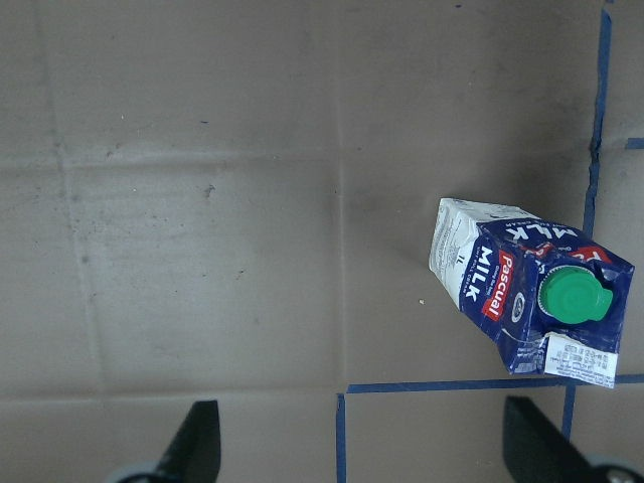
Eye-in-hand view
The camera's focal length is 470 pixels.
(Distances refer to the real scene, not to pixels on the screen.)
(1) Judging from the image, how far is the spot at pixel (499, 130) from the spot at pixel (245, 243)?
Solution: 10.1 inches
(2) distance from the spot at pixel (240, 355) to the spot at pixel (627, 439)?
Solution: 16.6 inches
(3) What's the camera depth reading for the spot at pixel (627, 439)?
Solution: 19.6 inches
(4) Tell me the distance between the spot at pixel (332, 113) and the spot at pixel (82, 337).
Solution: 13.0 inches
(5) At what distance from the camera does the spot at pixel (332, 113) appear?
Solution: 16.6 inches
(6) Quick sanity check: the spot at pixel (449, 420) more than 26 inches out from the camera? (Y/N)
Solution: N
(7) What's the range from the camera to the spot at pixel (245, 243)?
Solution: 17.6 inches
